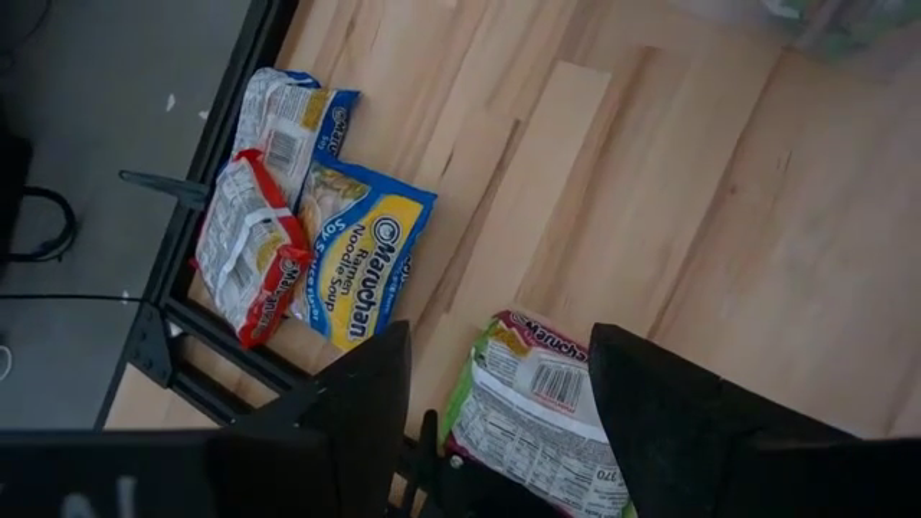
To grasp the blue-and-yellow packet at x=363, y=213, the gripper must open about 3.1 in.
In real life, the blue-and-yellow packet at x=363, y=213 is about 4.9 in long.
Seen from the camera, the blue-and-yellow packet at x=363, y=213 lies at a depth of 13.2 in.
